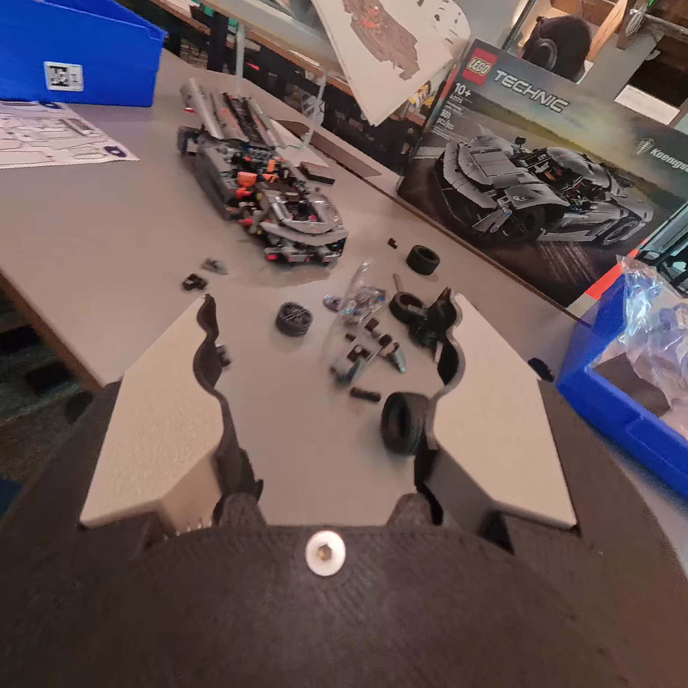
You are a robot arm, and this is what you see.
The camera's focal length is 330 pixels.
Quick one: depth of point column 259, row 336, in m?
The camera is separated from point column 259, row 336 by 0.272 m.
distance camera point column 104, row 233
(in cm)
In camera coordinates, point column 104, row 233 has a depth of 27.8 cm.
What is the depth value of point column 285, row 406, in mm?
Point column 285, row 406 lies at roughly 240 mm from the camera.
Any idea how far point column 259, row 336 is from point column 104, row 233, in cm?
The direct distance between point column 259, row 336 and point column 104, row 233 works out to 16.7 cm.
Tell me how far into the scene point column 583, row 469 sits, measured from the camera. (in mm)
The depth of point column 583, row 469 is 70 mm.
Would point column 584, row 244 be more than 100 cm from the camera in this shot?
no
